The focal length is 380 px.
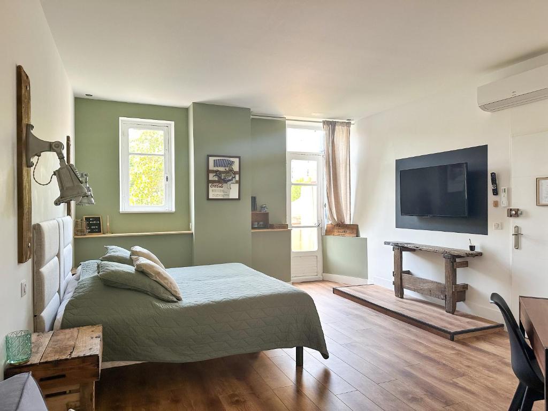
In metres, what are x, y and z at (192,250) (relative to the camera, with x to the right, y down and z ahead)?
(-1.14, 0.63, 5.41)

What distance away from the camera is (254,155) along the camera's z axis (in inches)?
243

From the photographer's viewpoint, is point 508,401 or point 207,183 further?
point 207,183

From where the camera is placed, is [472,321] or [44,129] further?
[472,321]

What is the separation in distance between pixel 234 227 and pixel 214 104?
1763mm

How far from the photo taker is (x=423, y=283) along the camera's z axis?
15.7 ft

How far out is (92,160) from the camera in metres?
5.13

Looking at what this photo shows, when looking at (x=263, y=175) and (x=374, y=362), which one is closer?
(x=374, y=362)

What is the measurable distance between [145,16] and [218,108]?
2.57 meters

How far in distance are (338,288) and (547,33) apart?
383 cm

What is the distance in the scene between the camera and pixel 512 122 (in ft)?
13.1

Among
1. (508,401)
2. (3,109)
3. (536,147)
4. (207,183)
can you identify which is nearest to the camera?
(3,109)

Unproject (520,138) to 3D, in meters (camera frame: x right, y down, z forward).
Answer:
(2.51, -0.68, 3.90)

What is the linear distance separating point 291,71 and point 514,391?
11.2 ft

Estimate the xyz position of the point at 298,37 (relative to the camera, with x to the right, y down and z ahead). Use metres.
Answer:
(0.21, -1.42, 3.23)

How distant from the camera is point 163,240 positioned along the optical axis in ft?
17.5

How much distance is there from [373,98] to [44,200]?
159 inches

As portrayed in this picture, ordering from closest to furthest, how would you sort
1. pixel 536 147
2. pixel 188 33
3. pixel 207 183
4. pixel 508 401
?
pixel 508 401
pixel 188 33
pixel 536 147
pixel 207 183

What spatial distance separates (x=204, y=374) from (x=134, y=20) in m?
2.82

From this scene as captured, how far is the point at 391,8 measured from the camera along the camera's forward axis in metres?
2.75

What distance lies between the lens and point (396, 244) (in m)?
5.09

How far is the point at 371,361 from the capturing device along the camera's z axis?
129 inches

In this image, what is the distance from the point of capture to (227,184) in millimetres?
5504
